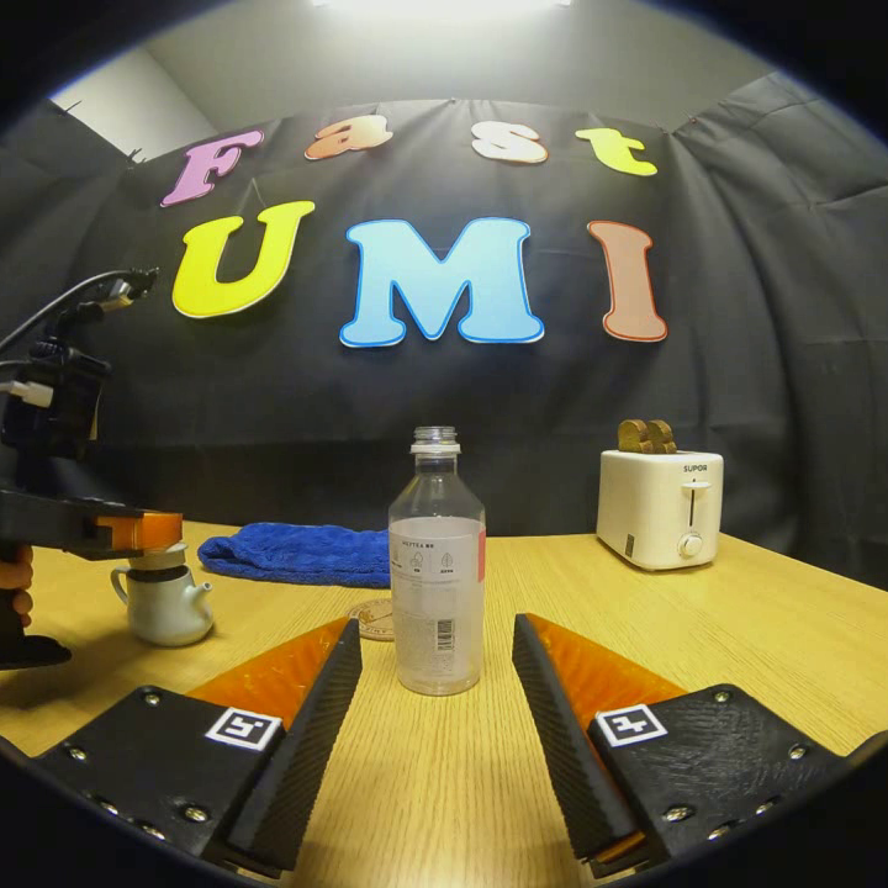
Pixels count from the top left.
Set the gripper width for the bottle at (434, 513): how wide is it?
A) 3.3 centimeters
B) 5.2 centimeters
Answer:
B
